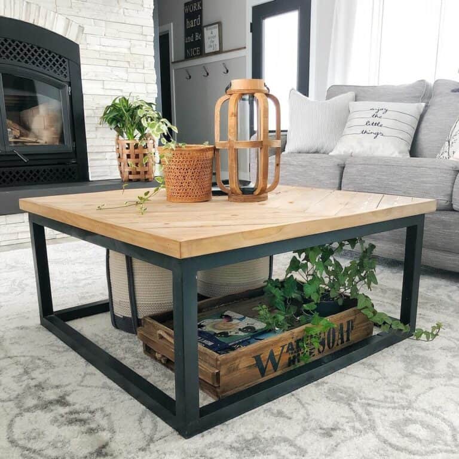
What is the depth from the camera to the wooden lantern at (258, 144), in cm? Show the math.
Edge pixels: (246, 78), (246, 201)
Real size across the line of sight ~ 32.7 cm
Size in the image = 201 - 78 = 123 px
Focal length ~ 470 px
Depth = focal length * real size / size in the image = 470 * 32.7 / 123 = 125.0 cm
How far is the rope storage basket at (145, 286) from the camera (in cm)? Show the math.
Edge pixels: (132, 258), (132, 333)
Real size across the line of sight ~ 22.7 cm
Size in the image = 333 - 258 = 75 px
Depth = focal length * real size / size in the image = 470 * 22.7 / 75 = 142.3 cm
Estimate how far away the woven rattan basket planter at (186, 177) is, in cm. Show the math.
Edge pixels: (185, 144), (185, 202)
Real size across the line of sight ~ 15.9 cm
Size in the image = 202 - 144 = 58 px
Depth = focal length * real size / size in the image = 470 * 15.9 / 58 = 128.8 cm
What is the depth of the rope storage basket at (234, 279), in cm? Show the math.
Edge pixels: (197, 286), (271, 270)
Real size across the line of sight ~ 25.3 cm
Size in the image = sqrt((271 - 197)**2 + (286 - 270)**2) = 76 px
Depth = focal length * real size / size in the image = 470 * 25.3 / 76 = 156.5 cm
